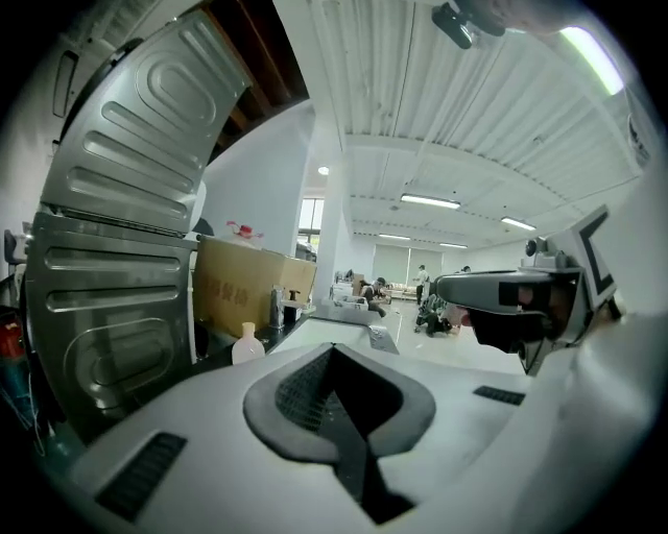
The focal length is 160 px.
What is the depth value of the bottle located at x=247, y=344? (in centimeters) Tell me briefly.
32.2 cm from the camera.
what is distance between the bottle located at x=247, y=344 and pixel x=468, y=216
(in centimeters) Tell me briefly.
Roughly 499.8 cm in a straight line.
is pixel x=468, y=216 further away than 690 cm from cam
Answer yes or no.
no
